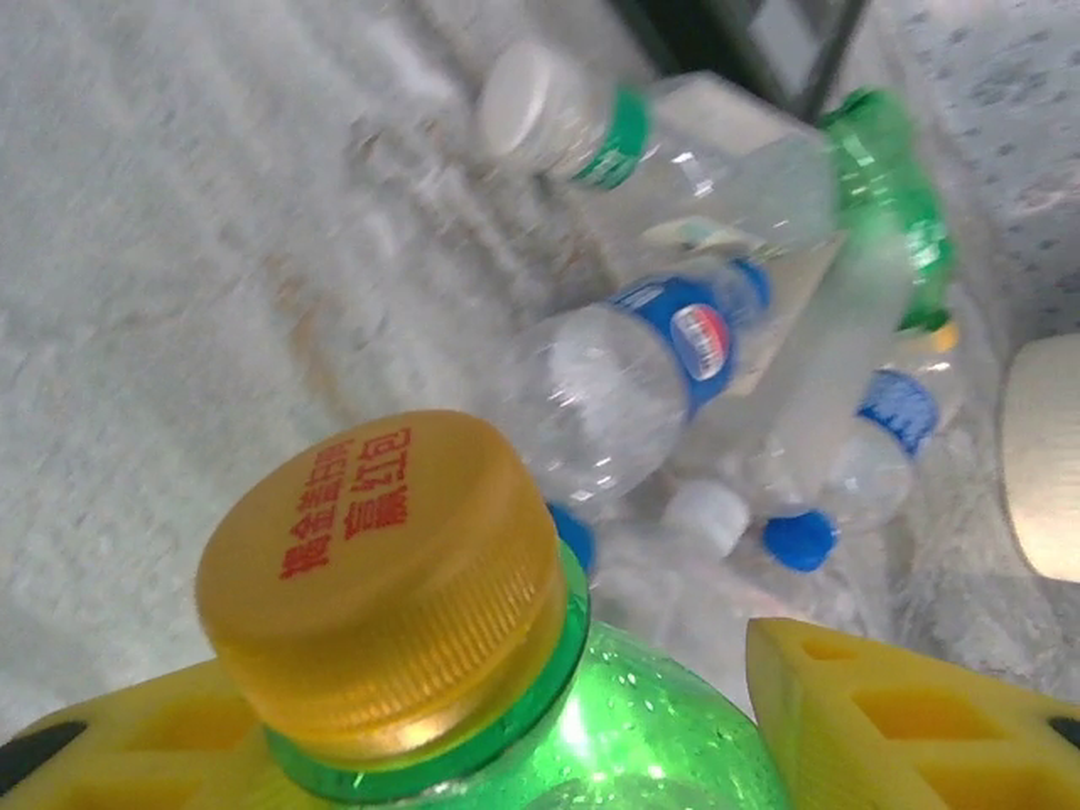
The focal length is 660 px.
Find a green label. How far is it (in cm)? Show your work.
Position in the image: (613, 164)
Opposite edges: (597, 186), (642, 97)
Size in pixels = sqrt((642 - 597)**2 + (186 - 97)**2) = 100 px
True size ~ 3.4 cm
Distance from the camera = focal length * true size / size in pixels = 660 * 3.4 / 100 = 22.4 cm
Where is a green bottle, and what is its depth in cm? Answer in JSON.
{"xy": [871, 130], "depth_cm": 34.2}
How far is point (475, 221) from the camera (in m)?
0.246
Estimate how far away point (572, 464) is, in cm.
20.5
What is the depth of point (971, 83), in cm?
54.7
